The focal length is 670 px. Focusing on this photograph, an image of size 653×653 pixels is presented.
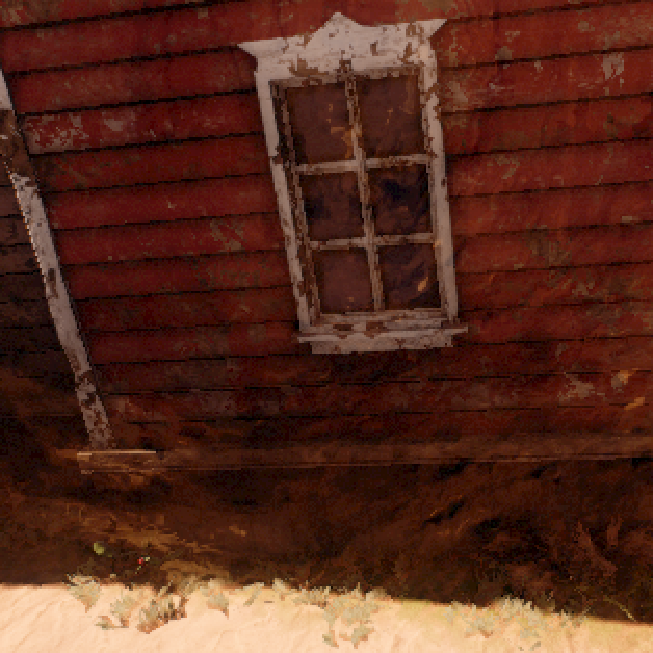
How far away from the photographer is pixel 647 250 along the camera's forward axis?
3.38 metres

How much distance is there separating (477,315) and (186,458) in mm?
2115

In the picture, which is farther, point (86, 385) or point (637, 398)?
point (86, 385)

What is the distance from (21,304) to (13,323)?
0.59ft

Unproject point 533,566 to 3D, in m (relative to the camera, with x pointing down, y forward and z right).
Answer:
(1.56, 4.08, 1.34)

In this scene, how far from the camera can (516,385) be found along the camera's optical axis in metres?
3.84

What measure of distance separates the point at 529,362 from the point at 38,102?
3102 millimetres

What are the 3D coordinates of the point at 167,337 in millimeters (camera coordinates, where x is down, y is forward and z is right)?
(83, 4339, -946)

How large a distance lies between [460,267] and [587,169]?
0.85 meters

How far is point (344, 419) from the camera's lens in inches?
166

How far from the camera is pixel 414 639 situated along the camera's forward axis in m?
3.87

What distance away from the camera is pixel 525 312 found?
12.1 feet

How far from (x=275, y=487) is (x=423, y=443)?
1199 millimetres

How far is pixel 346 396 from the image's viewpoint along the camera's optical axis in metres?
4.15

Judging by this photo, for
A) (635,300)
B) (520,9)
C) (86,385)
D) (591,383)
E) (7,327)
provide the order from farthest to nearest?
(7,327), (86,385), (591,383), (635,300), (520,9)

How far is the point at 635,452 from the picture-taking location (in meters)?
3.66

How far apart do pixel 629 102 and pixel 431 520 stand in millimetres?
2863

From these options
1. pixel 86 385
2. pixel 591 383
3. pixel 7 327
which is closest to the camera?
pixel 591 383

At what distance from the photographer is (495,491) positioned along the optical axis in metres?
4.23

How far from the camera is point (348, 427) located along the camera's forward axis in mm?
4222

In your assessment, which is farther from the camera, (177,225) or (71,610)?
(71,610)

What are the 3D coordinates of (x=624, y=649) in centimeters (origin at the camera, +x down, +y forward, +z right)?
(182, 345, 168)

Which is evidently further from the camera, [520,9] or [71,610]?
[71,610]
